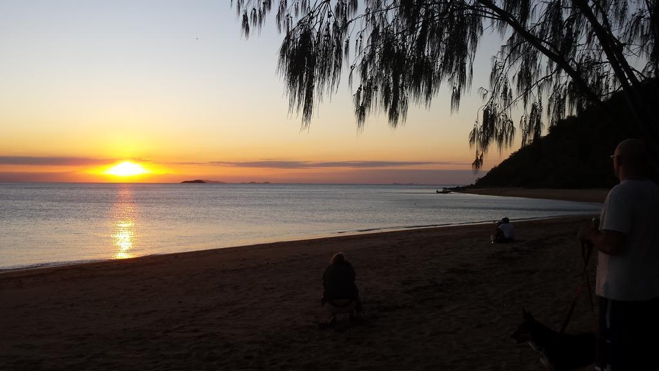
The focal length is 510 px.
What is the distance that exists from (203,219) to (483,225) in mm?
22814

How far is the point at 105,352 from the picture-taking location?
6.10 metres

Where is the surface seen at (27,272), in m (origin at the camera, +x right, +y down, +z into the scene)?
(-8.26, 2.39, 13.90)

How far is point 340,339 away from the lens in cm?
628

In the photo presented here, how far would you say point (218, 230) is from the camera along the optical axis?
30766mm

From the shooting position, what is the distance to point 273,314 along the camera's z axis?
7.71 m

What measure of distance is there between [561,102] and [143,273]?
10.8 m

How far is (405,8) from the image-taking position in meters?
4.46

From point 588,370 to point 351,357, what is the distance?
2343 millimetres

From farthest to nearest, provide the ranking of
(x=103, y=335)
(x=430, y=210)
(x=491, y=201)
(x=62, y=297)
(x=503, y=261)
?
(x=491, y=201) > (x=430, y=210) > (x=503, y=261) > (x=62, y=297) > (x=103, y=335)

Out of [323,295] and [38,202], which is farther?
[38,202]

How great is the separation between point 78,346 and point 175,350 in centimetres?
138

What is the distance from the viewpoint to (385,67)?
15.0 ft

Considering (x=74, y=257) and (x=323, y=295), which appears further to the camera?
(x=74, y=257)

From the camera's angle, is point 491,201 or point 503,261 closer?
point 503,261

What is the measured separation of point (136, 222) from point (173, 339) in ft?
113

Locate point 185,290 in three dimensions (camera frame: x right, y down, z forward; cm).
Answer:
(-290, 210, 1019)

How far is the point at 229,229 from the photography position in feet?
104

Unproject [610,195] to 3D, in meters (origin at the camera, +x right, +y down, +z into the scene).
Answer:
(1.50, 0.05, 2.71)

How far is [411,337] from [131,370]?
3.22m

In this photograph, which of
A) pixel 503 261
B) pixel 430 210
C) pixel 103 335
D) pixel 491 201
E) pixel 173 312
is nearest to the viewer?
pixel 103 335

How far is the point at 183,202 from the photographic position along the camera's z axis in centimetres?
7750

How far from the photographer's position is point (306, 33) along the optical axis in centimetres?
454
